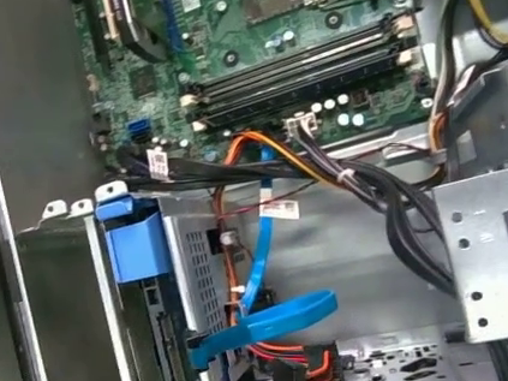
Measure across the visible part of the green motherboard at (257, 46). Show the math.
Actual size ≈ 25.1 cm
Edges: (83, 57), (416, 37)
Size in pixels = √((416 - 83)² + (57 - 37)²) = 334 px
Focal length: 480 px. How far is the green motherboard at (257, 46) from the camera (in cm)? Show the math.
Distance from the camera = focal length × actual size / size in pixels = 480 × 25.1 / 334 = 36.1 cm
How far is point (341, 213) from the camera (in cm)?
34.8
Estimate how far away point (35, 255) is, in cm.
28.5
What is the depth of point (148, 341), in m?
0.233
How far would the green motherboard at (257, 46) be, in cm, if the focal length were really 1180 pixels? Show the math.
Distance from the camera = focal length × actual size / size in pixels = 1180 × 25.1 / 334 = 88.7 cm
